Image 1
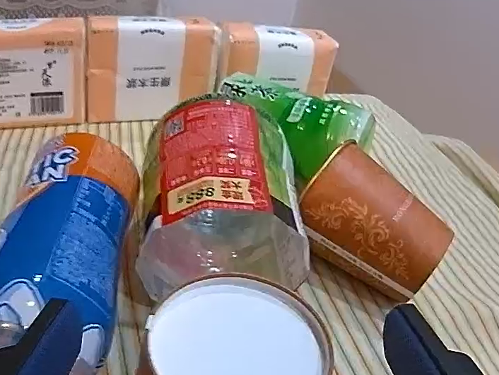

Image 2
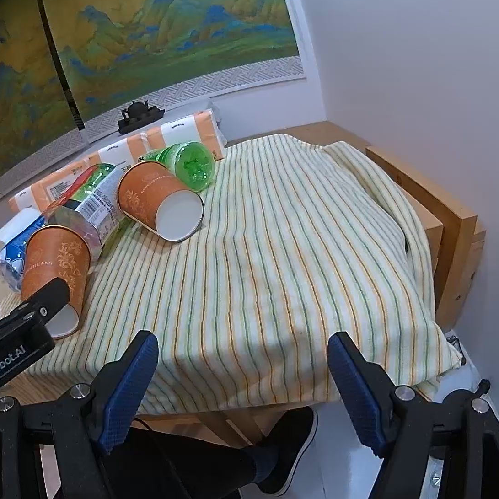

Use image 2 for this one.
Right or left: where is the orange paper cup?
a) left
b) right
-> a)
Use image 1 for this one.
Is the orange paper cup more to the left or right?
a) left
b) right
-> b)
